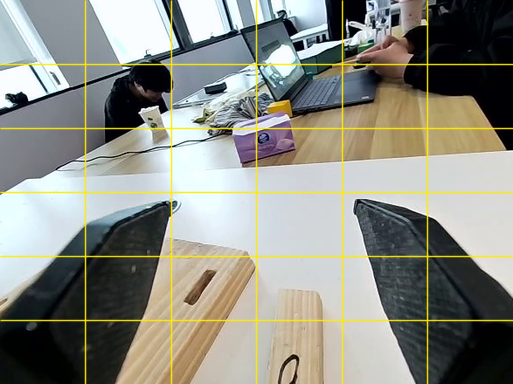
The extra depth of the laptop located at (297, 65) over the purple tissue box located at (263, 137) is 428 millimeters.
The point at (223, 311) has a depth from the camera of 237 millimeters.
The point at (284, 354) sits 182 millimeters from the camera.
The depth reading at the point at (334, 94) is 772 millimeters.
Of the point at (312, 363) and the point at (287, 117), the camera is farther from the point at (287, 117).
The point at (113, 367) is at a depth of 65 millimeters.
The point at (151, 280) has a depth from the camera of 85 millimeters.
